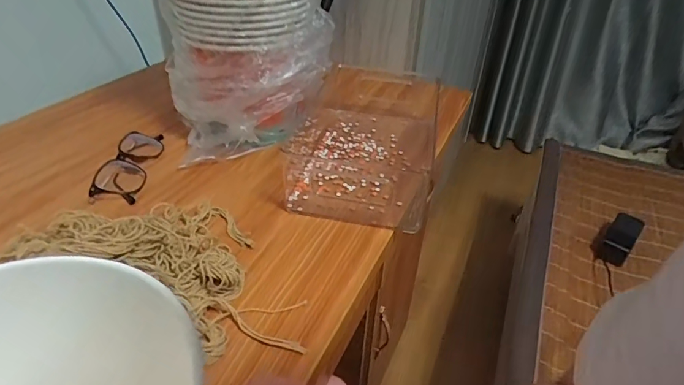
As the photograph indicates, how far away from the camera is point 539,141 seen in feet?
7.080

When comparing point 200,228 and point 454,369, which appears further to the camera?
point 454,369

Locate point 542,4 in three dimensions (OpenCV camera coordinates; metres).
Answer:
(0.567, -0.533, 1.191)

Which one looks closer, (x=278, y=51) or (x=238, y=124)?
(x=278, y=51)

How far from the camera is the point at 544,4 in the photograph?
120.6cm

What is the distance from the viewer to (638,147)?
165.1cm

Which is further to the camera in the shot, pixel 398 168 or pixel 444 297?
pixel 444 297

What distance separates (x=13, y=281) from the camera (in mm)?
196

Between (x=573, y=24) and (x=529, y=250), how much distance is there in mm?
904

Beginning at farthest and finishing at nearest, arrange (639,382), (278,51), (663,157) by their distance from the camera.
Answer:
(663,157)
(278,51)
(639,382)

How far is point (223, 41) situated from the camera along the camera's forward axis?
46.4 cm

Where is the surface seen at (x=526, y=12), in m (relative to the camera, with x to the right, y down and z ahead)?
(0.500, -0.487, 1.137)

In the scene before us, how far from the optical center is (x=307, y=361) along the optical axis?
1.032 feet

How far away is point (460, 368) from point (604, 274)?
763 mm

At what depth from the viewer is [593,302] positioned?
2.565 ft

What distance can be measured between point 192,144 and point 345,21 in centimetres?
46.6

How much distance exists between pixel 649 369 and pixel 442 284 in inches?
42.73

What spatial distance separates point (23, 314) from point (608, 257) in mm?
958

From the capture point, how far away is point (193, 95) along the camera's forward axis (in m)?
0.512

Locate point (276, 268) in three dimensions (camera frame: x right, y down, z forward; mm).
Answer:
(-61, 71, 391)

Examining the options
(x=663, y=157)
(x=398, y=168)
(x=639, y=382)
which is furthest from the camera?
(x=663, y=157)

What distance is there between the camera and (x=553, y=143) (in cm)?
111.0

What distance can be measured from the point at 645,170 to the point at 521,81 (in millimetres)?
653
